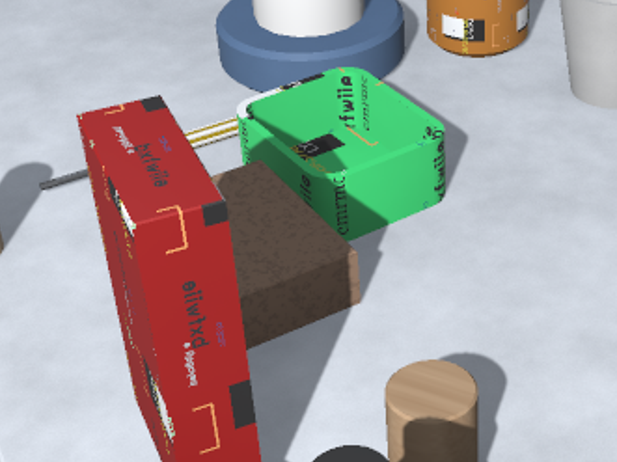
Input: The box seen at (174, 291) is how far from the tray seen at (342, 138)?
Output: around 348 mm
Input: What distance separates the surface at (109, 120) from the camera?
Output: around 551 mm
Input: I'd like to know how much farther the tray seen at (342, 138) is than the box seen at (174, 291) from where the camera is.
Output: around 329 mm
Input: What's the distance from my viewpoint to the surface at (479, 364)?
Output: around 653 mm
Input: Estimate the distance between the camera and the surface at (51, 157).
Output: around 850 mm
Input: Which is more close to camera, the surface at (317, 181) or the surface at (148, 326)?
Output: the surface at (148, 326)
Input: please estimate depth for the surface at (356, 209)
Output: around 741 mm
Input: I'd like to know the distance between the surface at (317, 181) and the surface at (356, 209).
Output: around 30 mm
